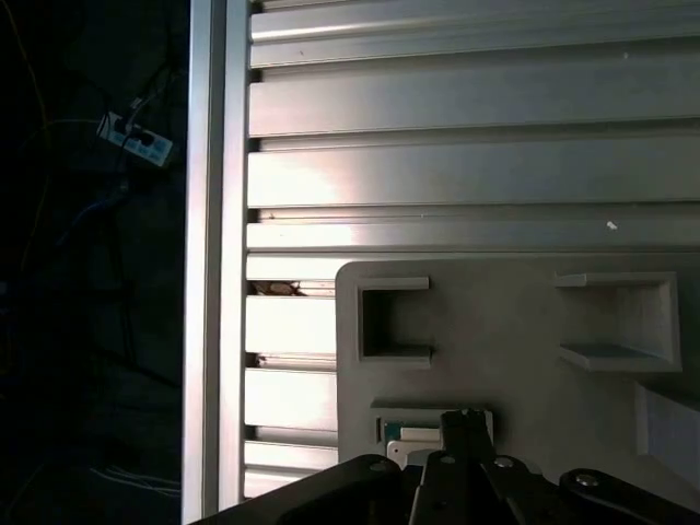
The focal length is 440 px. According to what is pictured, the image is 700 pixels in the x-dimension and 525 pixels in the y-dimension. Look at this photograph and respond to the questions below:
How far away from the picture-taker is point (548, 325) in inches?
7.90

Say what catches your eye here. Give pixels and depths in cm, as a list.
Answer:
- tray (492, 329): 20.6 cm
- cpu (407, 434): 20.2 cm

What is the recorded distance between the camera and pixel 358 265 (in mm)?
221

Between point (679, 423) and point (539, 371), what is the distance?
0.054 meters

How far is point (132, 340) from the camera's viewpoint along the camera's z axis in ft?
4.067

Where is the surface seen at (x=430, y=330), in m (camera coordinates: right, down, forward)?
(0.040, 0.029, 0.213)

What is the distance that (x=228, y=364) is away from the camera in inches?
9.41

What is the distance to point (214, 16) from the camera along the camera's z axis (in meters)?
0.240

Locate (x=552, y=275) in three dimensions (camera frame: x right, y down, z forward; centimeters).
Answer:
(9.6, 0.2, 20.1)

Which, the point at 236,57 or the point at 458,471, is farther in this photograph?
the point at 236,57

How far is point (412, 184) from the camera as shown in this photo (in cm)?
22.2

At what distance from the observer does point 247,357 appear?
24.0cm

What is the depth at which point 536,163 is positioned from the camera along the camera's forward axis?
0.687ft

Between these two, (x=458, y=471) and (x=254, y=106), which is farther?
(x=254, y=106)

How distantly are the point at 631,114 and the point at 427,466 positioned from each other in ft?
0.627

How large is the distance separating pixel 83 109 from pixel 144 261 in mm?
523

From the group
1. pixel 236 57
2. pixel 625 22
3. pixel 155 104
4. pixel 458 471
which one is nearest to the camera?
pixel 458 471

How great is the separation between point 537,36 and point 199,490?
296 millimetres
